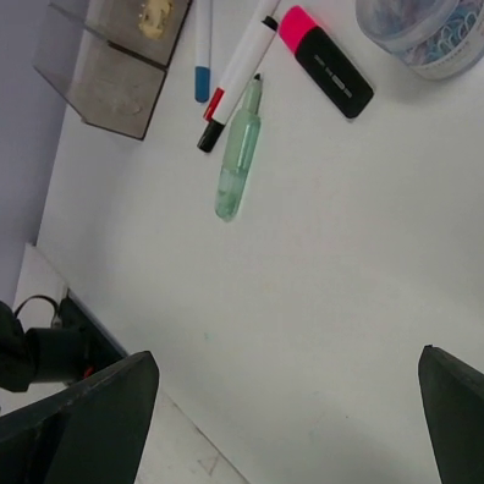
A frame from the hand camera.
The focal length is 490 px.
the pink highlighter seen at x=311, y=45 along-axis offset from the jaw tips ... 26.4cm
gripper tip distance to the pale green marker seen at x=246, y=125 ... 28.1cm
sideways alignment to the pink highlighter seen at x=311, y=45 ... Right by 1.1cm
